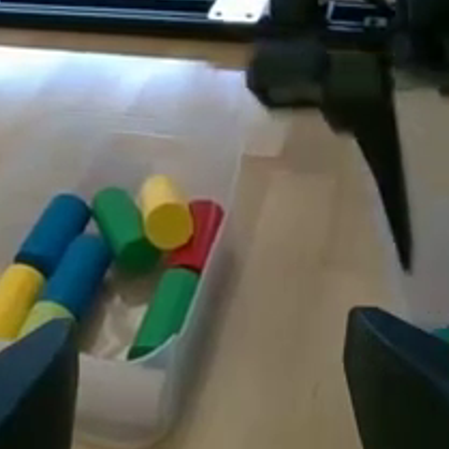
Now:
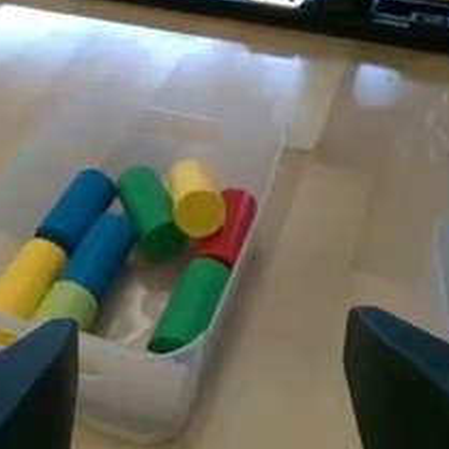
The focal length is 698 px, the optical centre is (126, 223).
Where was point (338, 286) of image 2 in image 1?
[310, 285]
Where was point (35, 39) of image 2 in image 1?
[6, 75]
